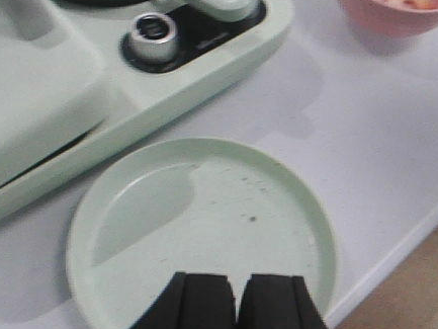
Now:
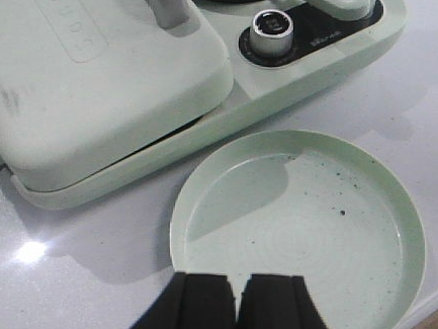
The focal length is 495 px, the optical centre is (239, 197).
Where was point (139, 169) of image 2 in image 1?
[22, 198]
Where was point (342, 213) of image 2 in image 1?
[252, 219]
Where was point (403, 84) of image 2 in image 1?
[300, 80]
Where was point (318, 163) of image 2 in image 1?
[222, 169]
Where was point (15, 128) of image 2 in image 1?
out of view
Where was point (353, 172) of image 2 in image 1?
[259, 175]
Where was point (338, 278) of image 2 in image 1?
hidden
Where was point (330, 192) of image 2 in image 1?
[237, 198]
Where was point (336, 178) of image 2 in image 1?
[242, 183]
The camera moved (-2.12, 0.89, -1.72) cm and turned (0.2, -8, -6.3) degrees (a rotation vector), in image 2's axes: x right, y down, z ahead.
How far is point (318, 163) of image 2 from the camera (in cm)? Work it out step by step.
Same point in image 1: (222, 169)
Lens distortion: small
Corrected for the turn = (222, 169) rotated by (-0.2, 8, 6.3) degrees = (294, 173)
Disparity in x = 294 - 318 = -24 px
Pixels from centre = 294 - 239 = 55 px
Depth = (focal length · move right - pixels from centre · move ahead) / disparity = (495 · (-2.12) - 55 · (-1.72)) / (-24) = (-1049.4 - (-94.6)) / (-24) = -954.8 / (-24) = 39.8 cm
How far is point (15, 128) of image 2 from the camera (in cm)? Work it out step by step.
Same point in image 1: out of view, so can't triangulate
Depth ≈ 30.8 cm
